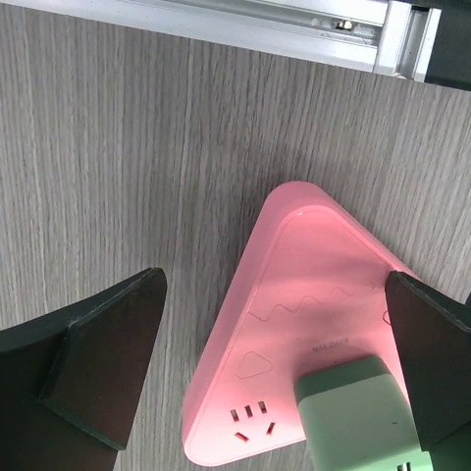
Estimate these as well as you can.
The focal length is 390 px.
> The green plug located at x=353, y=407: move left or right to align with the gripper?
left
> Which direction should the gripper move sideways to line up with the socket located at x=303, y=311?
right
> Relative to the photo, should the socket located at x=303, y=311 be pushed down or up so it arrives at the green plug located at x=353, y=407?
down
